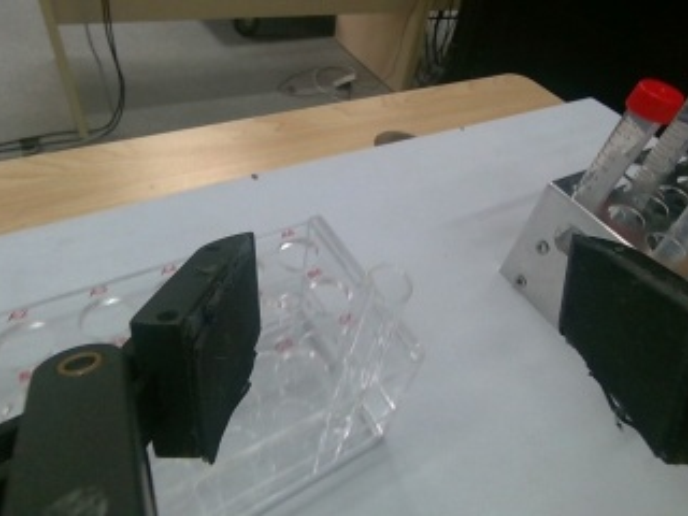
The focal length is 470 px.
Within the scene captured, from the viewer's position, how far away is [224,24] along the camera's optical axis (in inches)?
85.60

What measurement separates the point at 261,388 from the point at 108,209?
7.75 inches

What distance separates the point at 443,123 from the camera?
1.519ft

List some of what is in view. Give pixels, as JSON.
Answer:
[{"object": "clear rack", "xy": [306, 355]}]

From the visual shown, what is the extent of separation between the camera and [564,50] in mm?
1091

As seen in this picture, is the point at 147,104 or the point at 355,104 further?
the point at 147,104

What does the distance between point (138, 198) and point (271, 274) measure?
19.5 cm

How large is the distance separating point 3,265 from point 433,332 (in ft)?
0.77

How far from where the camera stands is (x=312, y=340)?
164mm

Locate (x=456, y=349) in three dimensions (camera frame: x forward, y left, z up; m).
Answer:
(0.255, -0.062, -0.050)

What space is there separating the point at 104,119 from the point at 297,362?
5.285ft

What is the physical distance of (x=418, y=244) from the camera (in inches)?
12.12

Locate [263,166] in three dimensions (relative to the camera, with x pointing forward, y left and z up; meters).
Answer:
(0.376, 0.064, 0.073)

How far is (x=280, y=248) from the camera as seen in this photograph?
0.19m

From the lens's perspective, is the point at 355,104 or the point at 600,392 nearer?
the point at 600,392

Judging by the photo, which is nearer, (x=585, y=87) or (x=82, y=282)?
(x=82, y=282)

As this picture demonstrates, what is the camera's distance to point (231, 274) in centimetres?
9.1

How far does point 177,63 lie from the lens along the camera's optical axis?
6.076ft
